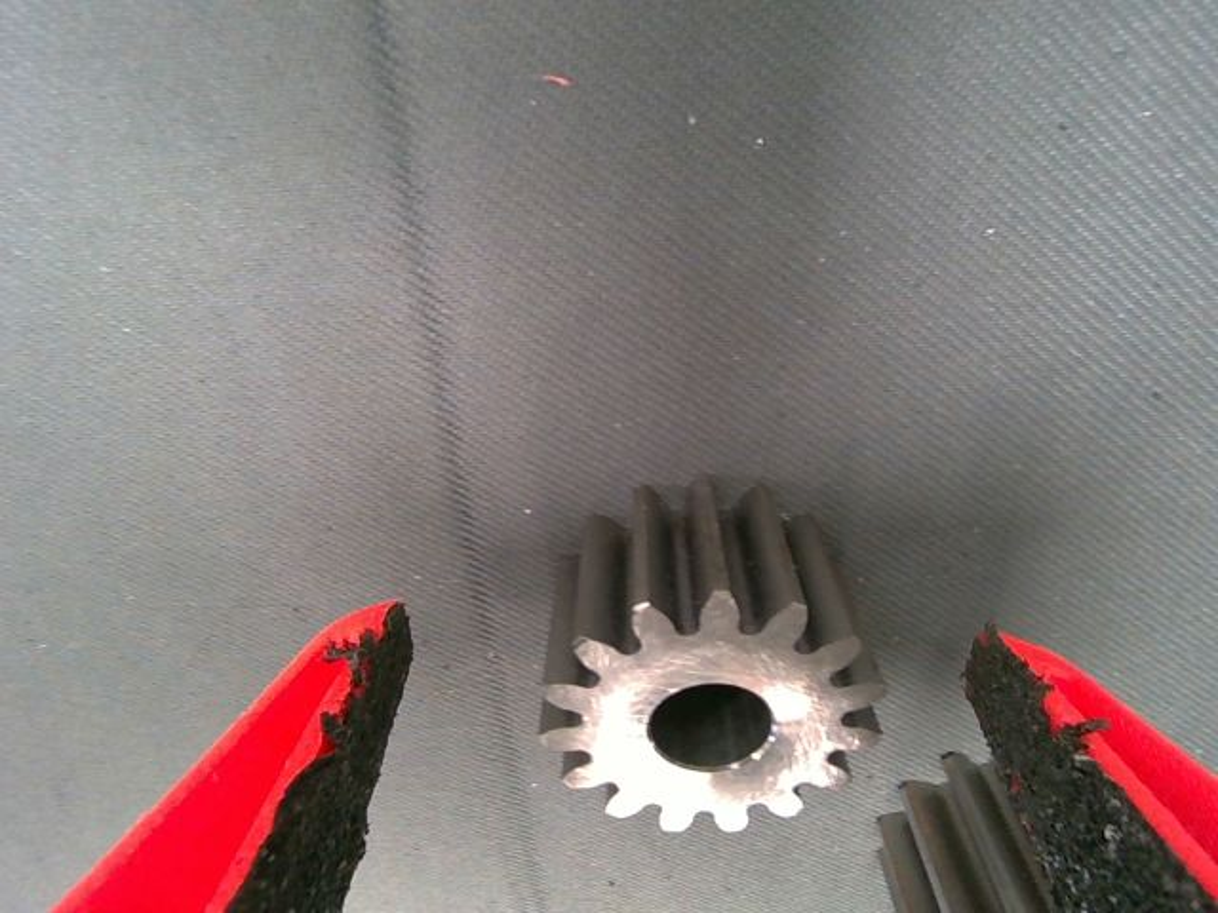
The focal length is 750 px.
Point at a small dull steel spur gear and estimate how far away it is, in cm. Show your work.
Location: (712, 679)
Endpoints: (550, 642), (876, 671)
Span in pixels = sqrt((876 - 550)^2 + (671 - 642)^2) = 327 px
Actual span: about 3.7 cm
Depth = focal length * actual span / span in pixels = 750 * 3.7 / 327 = 8.5 cm
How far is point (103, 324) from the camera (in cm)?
8.5
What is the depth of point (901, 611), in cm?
11.1
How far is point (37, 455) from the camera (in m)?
0.09
